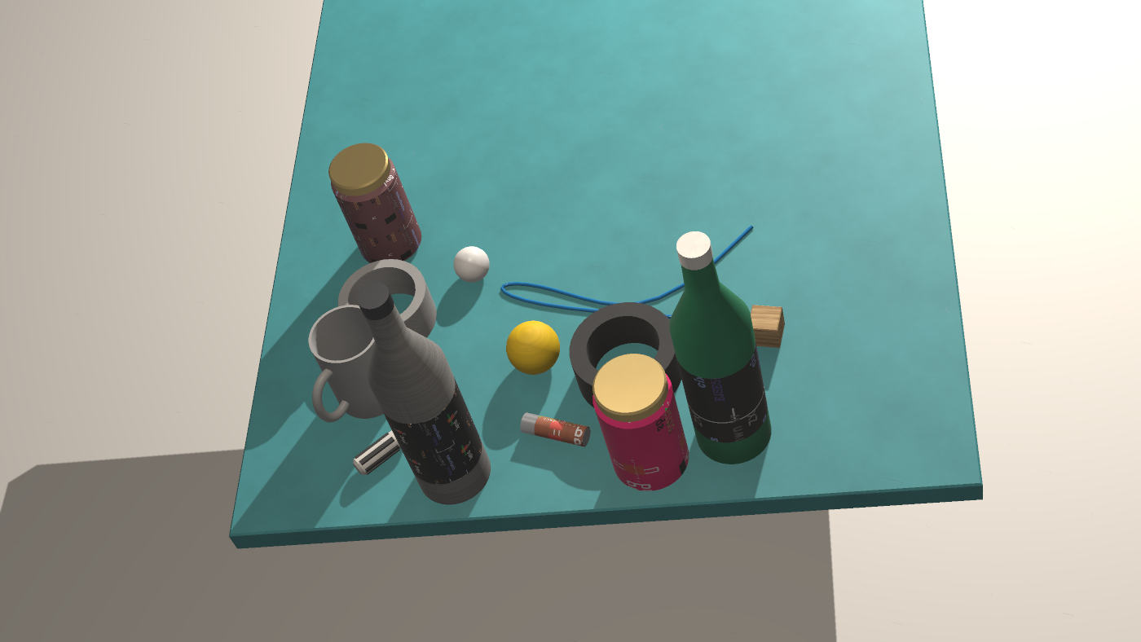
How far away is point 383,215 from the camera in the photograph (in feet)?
6.236

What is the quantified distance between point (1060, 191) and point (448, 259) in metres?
1.273

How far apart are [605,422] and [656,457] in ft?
0.229

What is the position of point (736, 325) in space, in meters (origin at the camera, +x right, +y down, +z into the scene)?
(0.151, 0.004, 1.577)

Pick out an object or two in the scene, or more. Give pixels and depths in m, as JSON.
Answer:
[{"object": "jar", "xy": [374, 203], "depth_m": 1.882}, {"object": "screwdriver", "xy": [376, 454], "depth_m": 1.794}]

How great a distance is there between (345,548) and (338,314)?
92.9 centimetres

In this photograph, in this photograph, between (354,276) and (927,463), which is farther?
(354,276)

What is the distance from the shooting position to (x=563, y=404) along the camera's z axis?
1811 mm

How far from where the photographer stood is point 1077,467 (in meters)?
2.511

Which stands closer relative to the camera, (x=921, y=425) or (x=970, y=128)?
(x=921, y=425)

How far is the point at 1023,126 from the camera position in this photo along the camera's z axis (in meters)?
2.912

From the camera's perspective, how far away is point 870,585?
246.2cm

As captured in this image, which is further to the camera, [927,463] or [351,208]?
[351,208]

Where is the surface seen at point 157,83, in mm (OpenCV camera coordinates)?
(-808, -465, 3400)

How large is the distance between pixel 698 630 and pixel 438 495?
829mm

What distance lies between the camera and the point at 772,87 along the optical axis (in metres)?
2.024

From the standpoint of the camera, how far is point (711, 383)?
1.617 metres

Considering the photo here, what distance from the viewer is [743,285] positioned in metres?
1.859
